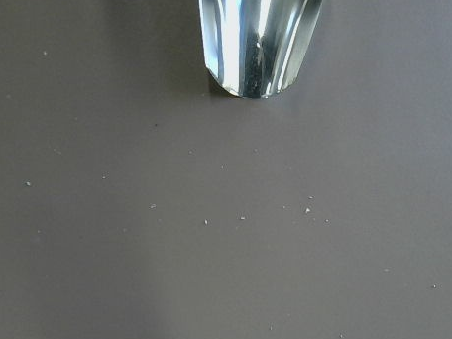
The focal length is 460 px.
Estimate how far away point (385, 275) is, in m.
0.370
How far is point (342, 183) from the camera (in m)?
0.363
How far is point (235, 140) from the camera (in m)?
0.355
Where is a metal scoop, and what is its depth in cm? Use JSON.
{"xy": [259, 42], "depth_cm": 32.6}
